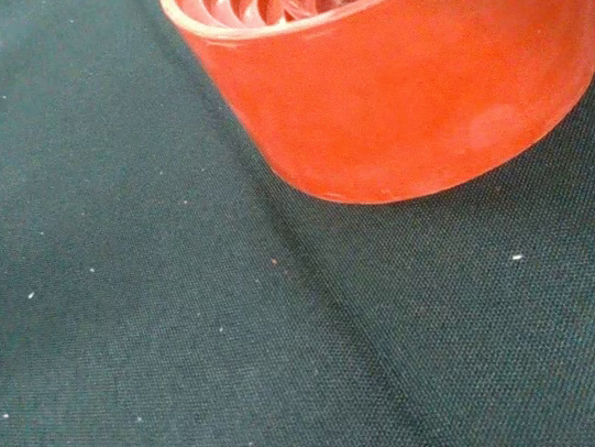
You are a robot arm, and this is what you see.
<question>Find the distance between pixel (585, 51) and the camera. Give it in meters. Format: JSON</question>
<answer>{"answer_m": 0.143}</answer>
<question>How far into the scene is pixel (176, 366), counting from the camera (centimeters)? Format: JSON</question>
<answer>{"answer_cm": 14.9}</answer>
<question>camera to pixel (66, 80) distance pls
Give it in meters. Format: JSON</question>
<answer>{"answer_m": 0.264}</answer>
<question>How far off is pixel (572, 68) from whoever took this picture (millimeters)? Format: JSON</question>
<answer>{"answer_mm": 141}</answer>
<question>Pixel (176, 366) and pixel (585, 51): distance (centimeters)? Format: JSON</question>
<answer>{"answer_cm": 11.2}</answer>
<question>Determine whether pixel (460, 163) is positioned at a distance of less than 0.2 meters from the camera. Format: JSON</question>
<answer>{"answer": true}</answer>
